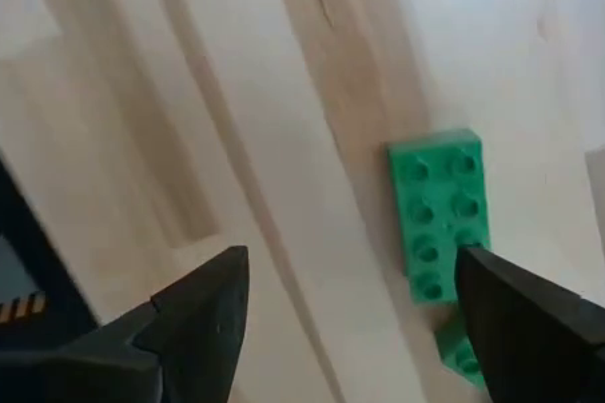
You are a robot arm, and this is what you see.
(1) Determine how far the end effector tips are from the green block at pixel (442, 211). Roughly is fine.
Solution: Around 0.07 m to the green block at pixel (442, 211).
